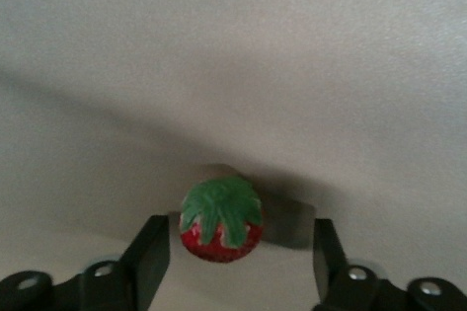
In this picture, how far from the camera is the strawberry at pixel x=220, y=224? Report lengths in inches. 5.1 in.
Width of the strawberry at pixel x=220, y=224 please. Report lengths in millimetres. 29 mm.
